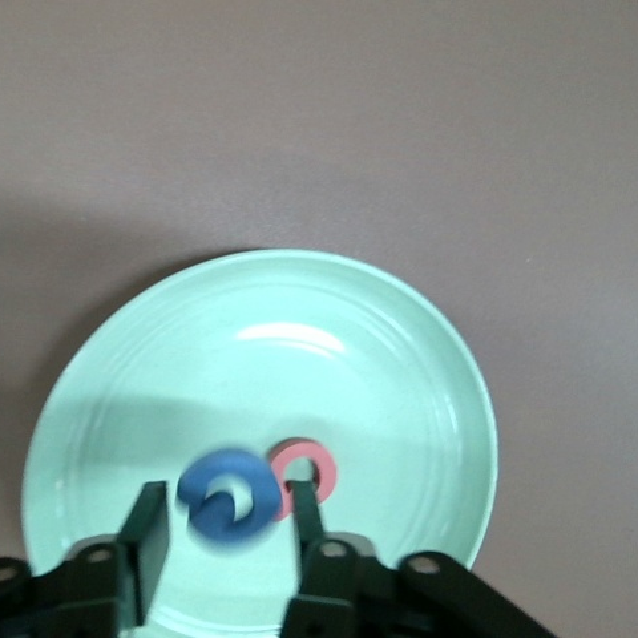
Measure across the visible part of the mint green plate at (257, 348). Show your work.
Physical size ≈ 19.2 cm
Opposite edges: (24, 525), (474, 364)
Apparent size = sqrt((474 - 24)^2 + (525 - 364)^2) = 478 px
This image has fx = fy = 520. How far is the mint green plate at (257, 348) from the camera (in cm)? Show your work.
Depth = focal length * physical size / apparent size = 520 * 19.2 / 478 = 20.9 cm
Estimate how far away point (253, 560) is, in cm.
22.8
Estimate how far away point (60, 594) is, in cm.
10.5
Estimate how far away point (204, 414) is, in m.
0.21
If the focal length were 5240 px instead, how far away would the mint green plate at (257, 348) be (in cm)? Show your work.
Depth = focal length * physical size / apparent size = 5240 * 19.2 / 478 = 210.5 cm
